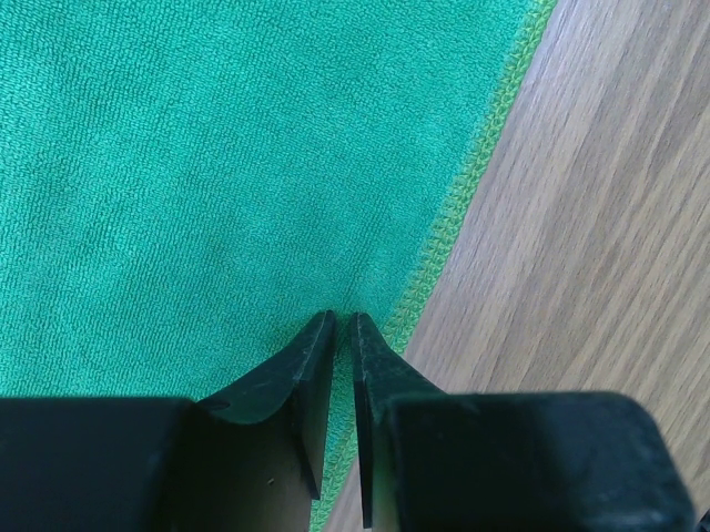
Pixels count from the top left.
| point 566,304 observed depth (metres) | 0.158 |
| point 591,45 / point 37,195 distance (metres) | 0.173 |
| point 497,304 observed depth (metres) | 0.156 |
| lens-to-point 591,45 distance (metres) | 0.131 |
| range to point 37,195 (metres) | 0.127 |
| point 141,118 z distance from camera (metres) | 0.123 |
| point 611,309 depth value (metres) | 0.160 |
